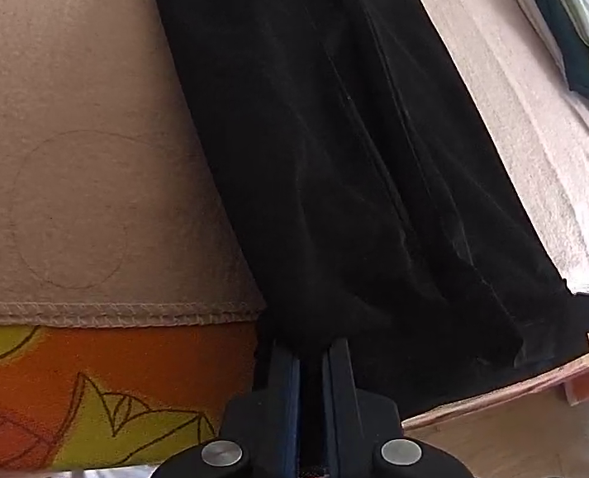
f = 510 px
> The surface at (109, 306) — depth? Measure in cm.
13.0 cm.
> between the surface at (79, 224) and the surface at (162, 141) which is further from camera
The surface at (162, 141).
> From this vantage point, how far off is the surface at (565, 106)? Measure in cm.
42.2 cm.
> checking depth order, the surface at (154, 425) or the surface at (498, 241) nearer the camera?
The surface at (154, 425).
> I need to know if the surface at (49, 406) is closer than 25 cm to the camera. Reply YES or NO.
YES.
